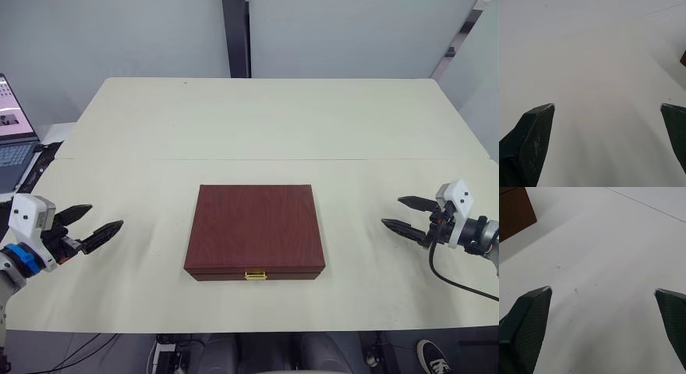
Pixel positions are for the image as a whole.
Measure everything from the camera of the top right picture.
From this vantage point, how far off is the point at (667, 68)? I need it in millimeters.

Depth: 228mm.

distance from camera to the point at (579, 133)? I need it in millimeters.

Approximately 165mm.

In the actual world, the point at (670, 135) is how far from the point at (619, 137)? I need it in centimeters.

7.9cm or so.

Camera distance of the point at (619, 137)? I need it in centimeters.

Approximately 16.1cm.

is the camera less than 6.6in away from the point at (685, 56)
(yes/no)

no

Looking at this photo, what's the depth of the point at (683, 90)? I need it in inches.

8.0in or so.

